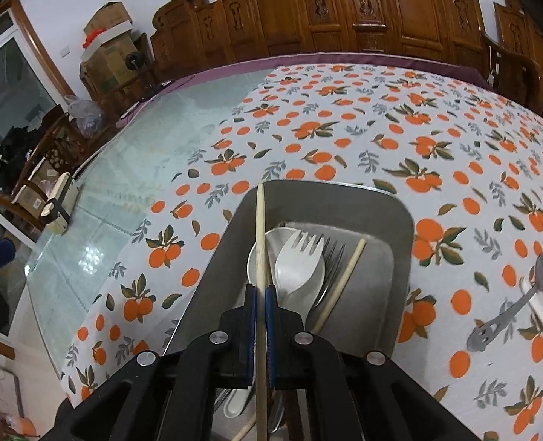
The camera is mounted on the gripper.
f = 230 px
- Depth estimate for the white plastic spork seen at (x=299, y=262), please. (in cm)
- 16.2 centimetres
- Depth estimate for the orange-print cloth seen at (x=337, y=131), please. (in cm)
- 28.3 centimetres
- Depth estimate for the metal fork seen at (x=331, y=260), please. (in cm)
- 18.1 centimetres
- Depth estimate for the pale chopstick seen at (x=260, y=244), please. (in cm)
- 13.8 centimetres
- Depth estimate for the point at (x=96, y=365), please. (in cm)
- 17.0 centimetres
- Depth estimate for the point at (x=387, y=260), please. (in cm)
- 16.8 centimetres
